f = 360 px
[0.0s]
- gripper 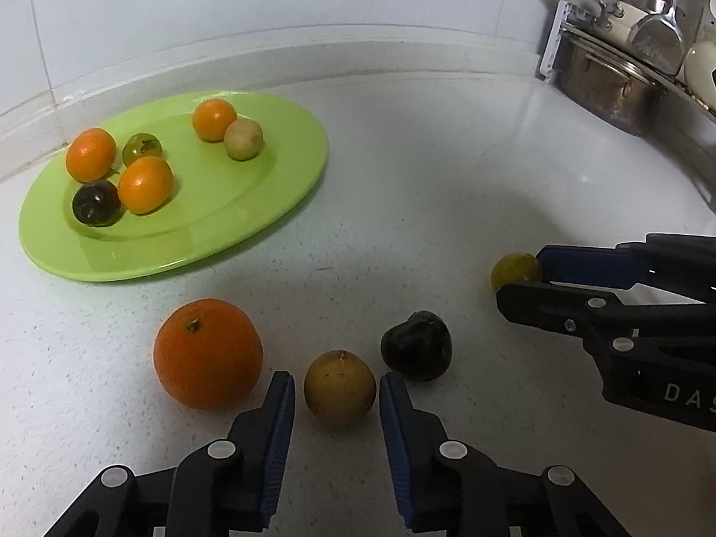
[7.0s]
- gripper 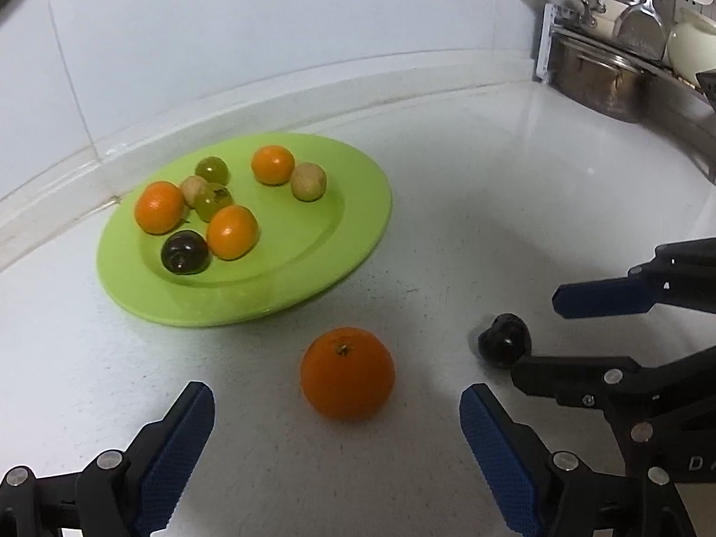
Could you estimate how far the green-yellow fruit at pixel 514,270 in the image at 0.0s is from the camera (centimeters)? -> Around 15.4 cm.
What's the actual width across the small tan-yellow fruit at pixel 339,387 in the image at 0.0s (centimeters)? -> It's about 2.5 cm across.
